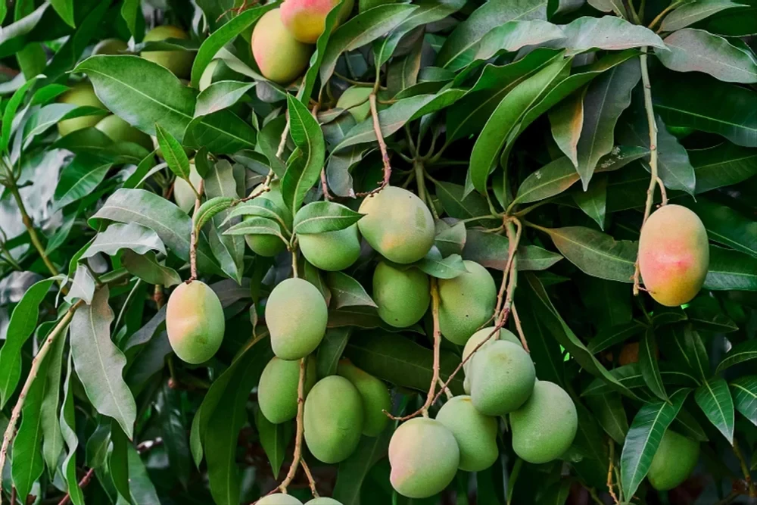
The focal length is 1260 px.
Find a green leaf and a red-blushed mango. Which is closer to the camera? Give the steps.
Green leaf: pixel (102, 362), depth ≈ 141.6 cm
Red-blushed mango: pixel (674, 255), depth ≈ 123.3 cm
Depths: 123.3 < 141.6
Answer: red-blushed mango
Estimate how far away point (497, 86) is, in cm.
139.6
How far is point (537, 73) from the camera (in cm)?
134.5
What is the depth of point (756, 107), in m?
1.41
